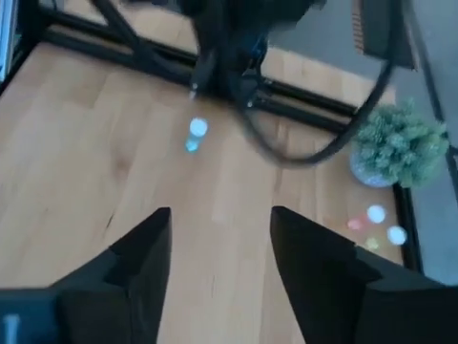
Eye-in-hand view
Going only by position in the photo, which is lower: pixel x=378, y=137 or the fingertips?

The fingertips are lower in the photo.

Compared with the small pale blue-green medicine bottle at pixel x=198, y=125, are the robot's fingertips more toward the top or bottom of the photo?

The robot's fingertips are closer to the bottom edge than the small pale blue-green medicine bottle at pixel x=198, y=125.

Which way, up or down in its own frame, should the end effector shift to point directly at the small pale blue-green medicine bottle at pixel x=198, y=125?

It's down in the gripper's frame.

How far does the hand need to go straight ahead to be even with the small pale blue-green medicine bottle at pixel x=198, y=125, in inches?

14.7 in from the fingertips.

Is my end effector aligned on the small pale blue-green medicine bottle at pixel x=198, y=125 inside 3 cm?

no

